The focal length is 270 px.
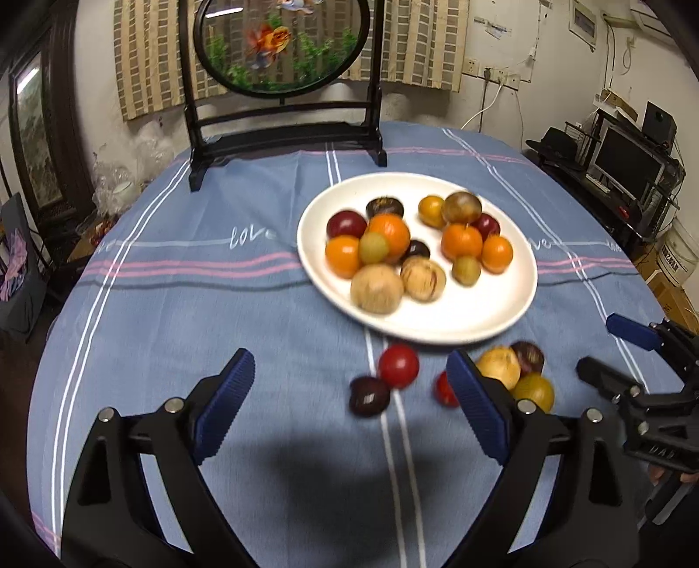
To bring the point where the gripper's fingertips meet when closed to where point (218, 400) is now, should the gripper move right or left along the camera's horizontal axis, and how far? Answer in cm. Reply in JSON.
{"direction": "left", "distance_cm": 4.4}

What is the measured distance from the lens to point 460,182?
0.408 m

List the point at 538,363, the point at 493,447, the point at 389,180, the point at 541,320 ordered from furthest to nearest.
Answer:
the point at 389,180
the point at 541,320
the point at 538,363
the point at 493,447

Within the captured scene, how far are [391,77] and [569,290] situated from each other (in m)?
1.007

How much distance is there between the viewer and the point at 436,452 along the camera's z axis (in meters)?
0.152

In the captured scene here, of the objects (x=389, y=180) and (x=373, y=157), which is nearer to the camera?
(x=389, y=180)

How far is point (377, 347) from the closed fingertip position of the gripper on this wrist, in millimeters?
86

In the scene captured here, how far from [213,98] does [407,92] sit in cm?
82.3

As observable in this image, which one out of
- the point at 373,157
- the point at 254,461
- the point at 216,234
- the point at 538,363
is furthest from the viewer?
the point at 373,157

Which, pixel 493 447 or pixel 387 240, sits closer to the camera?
pixel 493 447

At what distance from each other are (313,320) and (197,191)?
328 mm

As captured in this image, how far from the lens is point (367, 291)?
20.9 centimetres

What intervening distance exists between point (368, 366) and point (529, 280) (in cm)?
18.1

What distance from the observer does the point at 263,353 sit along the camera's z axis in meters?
0.201

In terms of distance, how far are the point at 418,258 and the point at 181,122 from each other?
4.000 ft

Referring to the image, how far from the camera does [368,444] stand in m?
0.157

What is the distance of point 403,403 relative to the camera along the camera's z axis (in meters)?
0.179

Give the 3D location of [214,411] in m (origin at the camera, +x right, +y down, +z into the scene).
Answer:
(-0.044, 0.044, 0.072)

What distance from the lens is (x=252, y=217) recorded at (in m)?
0.310

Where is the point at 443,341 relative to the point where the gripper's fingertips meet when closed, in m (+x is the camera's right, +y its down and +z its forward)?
(0.067, 0.011, 0.049)

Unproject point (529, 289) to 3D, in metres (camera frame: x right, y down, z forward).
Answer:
(0.173, 0.011, 0.217)

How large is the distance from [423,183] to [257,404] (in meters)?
0.329

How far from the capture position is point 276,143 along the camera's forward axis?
17.54 inches

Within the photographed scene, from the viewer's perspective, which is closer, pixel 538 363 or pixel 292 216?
pixel 538 363

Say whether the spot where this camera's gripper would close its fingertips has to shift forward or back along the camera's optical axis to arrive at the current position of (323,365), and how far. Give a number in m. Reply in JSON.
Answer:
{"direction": "forward", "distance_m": 0.068}

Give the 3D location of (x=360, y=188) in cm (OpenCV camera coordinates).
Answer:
(1.4, -11.5, 33.4)

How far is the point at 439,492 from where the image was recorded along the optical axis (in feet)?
0.427
